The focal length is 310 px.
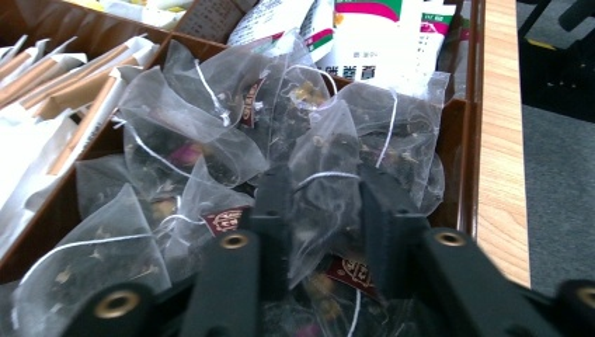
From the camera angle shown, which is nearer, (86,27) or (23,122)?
(23,122)

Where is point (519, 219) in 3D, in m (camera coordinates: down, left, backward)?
(0.027, -0.119, -0.161)

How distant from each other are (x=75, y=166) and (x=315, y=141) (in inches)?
3.22

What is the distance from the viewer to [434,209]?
0.112 metres

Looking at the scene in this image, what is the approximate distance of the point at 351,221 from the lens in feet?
0.286

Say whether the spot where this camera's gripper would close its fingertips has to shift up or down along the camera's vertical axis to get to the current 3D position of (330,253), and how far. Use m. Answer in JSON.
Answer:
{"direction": "down", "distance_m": 0.019}

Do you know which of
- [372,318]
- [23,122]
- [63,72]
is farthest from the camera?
[63,72]

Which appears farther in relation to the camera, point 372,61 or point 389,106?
point 372,61

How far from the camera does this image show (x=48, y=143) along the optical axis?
10.4 cm

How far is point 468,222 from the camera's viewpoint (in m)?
0.093

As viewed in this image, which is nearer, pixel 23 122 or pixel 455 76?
pixel 23 122

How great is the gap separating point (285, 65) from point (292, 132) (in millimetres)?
29

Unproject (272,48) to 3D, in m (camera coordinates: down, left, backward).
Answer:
(-0.053, 0.011, -0.134)

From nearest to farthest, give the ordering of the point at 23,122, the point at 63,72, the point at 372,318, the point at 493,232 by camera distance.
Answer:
the point at 372,318 < the point at 23,122 < the point at 63,72 < the point at 493,232

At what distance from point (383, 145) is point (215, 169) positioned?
66 mm

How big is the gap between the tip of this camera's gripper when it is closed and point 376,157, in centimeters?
2.3

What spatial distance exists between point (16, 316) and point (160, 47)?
0.104 metres

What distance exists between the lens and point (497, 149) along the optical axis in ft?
0.595

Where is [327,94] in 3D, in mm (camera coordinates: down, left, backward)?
(-29, -12, -122)

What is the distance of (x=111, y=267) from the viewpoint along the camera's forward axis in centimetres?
9.8

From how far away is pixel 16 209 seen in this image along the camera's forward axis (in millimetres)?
97

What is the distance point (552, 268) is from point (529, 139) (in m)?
0.453

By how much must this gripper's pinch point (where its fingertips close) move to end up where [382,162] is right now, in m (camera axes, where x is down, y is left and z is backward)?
(-0.009, -0.023, -0.001)

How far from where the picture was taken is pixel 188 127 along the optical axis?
11.3cm

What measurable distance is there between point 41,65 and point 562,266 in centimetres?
120.6

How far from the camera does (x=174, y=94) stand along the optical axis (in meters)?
0.111

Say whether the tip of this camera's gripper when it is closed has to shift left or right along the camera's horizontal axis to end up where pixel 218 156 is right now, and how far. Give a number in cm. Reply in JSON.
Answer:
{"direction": "left", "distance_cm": 4.0}
